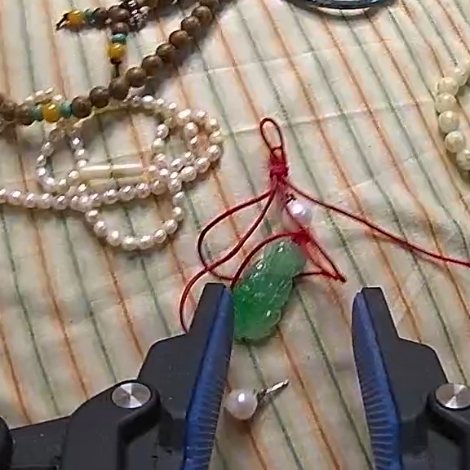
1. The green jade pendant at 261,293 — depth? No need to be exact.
13 centimetres
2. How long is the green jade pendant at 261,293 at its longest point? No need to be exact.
3 centimetres
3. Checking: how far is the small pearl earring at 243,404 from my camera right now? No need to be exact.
12 centimetres
